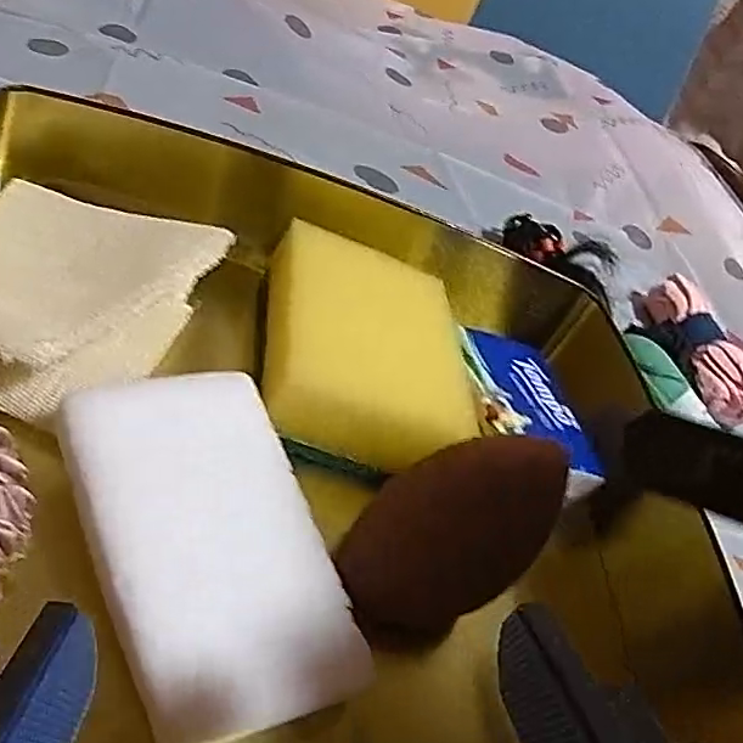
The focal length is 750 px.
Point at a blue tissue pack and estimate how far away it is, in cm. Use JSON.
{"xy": [527, 384], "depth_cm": 28.1}
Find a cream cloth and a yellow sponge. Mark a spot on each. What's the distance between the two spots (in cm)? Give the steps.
Cream cloth: pixel (58, 305), depth ≈ 21.8 cm
Yellow sponge: pixel (362, 342), depth ≈ 24.5 cm
Gap across the image ≈ 9.4 cm
Depth gap = 24.5 − 21.8 = 2.7 cm
Total distance = √(gap across the image² + depth gap²) = √(9.4² + 2.7²) = 9.8 cm
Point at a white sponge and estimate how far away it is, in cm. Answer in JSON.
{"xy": [210, 536], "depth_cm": 18.0}
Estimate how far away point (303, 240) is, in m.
0.28
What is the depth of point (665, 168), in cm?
66.9
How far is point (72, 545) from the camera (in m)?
0.19
